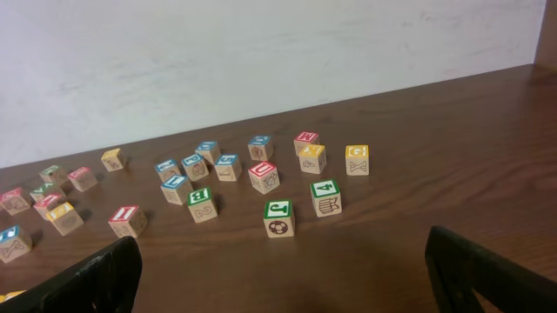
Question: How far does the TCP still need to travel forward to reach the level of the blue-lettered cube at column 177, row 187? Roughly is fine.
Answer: 10 in

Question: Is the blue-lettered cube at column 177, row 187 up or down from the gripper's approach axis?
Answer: Down

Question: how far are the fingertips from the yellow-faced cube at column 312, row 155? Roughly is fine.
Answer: 12 in

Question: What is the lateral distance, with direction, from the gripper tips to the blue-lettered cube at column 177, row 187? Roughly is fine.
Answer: Left 5 in

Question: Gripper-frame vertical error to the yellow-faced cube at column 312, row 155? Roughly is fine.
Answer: Down 4 in

